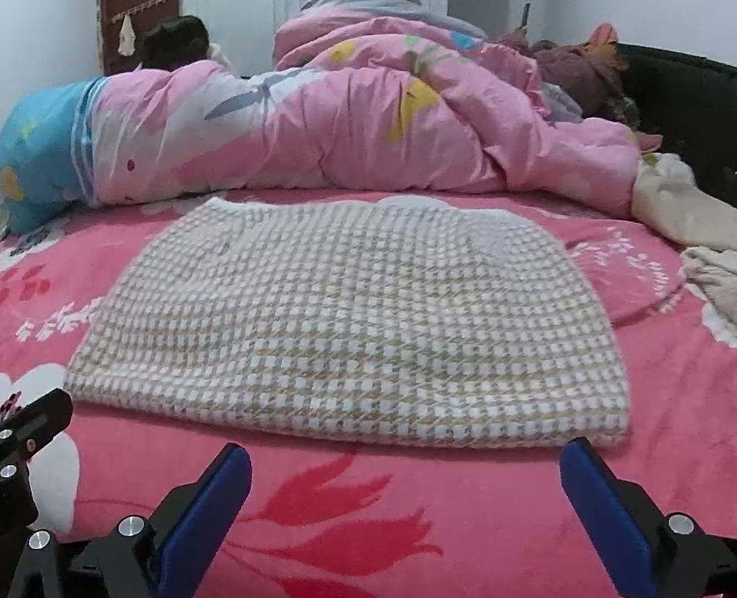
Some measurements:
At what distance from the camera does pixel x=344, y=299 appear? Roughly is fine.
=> About 296 millimetres
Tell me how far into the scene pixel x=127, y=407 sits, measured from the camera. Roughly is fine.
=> About 251 millimetres
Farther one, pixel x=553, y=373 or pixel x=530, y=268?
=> Pixel x=530, y=268
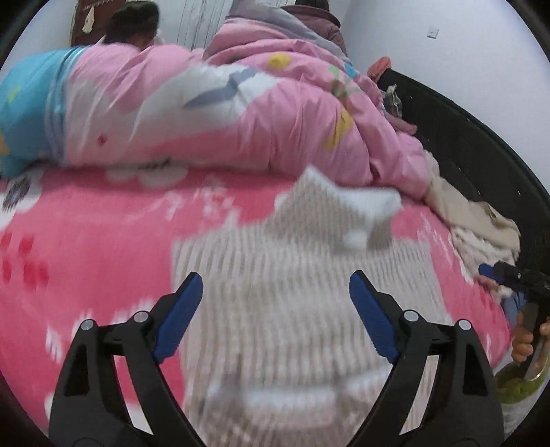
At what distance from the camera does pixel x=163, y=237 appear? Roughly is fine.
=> About 277 millimetres
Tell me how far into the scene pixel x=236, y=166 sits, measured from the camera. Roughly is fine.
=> About 413 millimetres
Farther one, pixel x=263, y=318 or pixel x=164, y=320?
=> Pixel x=263, y=318
